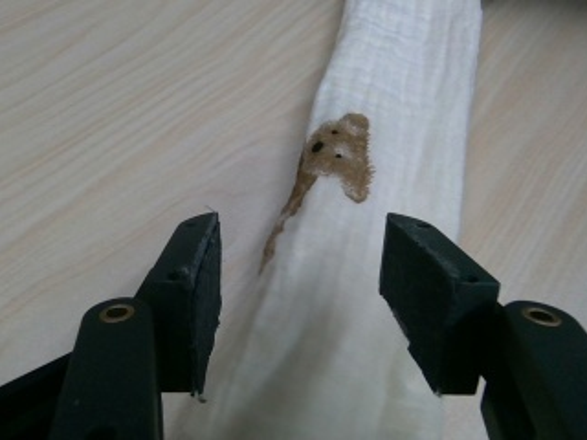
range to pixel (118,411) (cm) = 4.6
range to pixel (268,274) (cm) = 15.0
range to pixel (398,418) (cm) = 13.1
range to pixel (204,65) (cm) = 20.1
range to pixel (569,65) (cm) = 22.9
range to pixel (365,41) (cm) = 21.6
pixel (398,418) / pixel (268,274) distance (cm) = 6.5
